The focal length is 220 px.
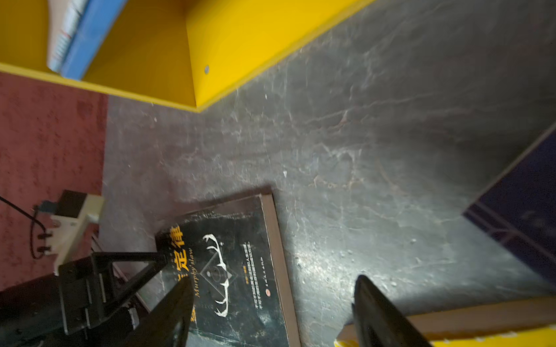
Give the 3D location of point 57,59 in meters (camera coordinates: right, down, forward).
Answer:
(-0.174, -0.085, 0.166)

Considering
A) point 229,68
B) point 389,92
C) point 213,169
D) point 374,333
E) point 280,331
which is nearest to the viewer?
point 374,333

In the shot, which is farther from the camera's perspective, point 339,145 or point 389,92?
point 339,145

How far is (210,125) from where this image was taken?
0.29 meters

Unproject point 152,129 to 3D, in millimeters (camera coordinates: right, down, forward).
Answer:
(-224, -75, 387)

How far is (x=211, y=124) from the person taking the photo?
290 millimetres

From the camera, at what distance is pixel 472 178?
143 millimetres

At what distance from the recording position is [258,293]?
22.8 centimetres

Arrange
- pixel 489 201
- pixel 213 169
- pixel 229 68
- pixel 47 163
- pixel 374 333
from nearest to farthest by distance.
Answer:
pixel 374 333 < pixel 489 201 < pixel 229 68 < pixel 213 169 < pixel 47 163

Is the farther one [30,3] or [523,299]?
[30,3]

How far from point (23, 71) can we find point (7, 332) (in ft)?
0.77

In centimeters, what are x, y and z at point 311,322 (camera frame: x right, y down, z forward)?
(3.0, 12.7, 21.1)

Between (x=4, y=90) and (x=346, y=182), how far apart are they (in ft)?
2.23

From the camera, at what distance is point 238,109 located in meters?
0.26

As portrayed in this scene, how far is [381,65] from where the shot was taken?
170mm

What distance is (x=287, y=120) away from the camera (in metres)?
0.22

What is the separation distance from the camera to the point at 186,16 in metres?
0.30

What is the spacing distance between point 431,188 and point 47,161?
72.3 cm

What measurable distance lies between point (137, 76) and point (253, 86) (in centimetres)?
12.6

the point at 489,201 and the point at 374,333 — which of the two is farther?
the point at 489,201

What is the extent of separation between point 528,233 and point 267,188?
7.17 inches

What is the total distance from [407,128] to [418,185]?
0.125ft

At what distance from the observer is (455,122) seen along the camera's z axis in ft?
0.48
